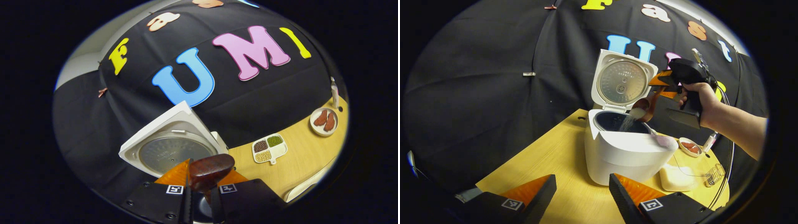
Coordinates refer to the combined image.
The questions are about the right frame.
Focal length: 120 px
sensor-to-rice cooker near column 621, row 152 distance ... 0.224 m
lens-to-bench near column 549, row 160 distance ... 0.342 m
lens-to-spot at column 487, row 128 distance ... 0.484 m
closest between the spot at column 491, row 139 and the spot at column 586, row 71 ... The spot at column 491, row 139
measured distance the rice cooker near column 621, row 152 to the bench near column 549, row 160 ... 0.249 m
the spot at column 608, row 164-to-spot at column 565, row 81 depth gap ... 0.585 m
